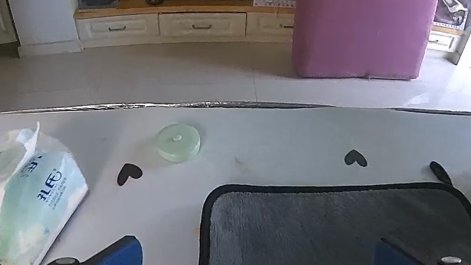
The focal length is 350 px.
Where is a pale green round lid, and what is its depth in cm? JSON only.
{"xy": [178, 141], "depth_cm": 38.1}
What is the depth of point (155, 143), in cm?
39.4
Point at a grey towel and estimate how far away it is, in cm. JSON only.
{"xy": [325, 247], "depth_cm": 30.8}
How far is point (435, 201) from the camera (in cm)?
35.2
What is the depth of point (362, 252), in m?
0.306
